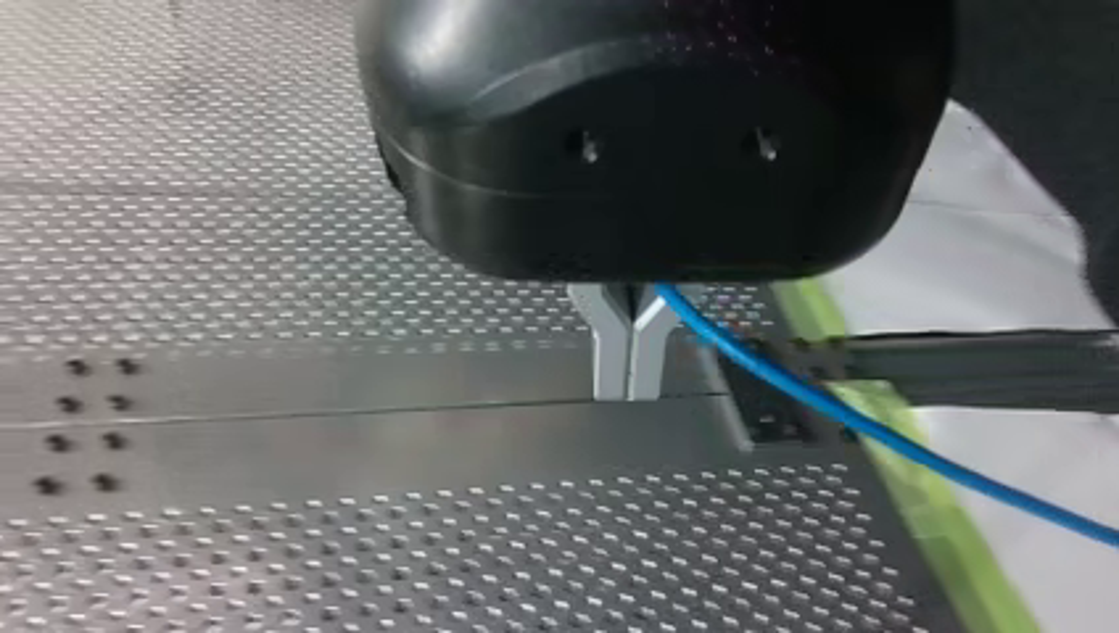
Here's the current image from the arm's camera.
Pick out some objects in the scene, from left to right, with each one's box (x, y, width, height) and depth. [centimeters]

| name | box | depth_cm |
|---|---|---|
| green tape | [773, 280, 267, 353] | 54.7 |
| white sheet | [826, 106, 293, 527] | 79.5 |
| black metal bar | [842, 330, 277, 84] | 69.1 |

